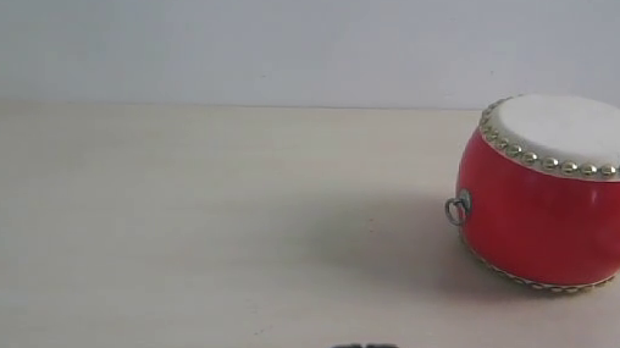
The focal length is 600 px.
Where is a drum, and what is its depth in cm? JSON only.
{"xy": [562, 194], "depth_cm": 37.5}
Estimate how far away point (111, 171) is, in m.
0.54
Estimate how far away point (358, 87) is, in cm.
67.4
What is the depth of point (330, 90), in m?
0.67
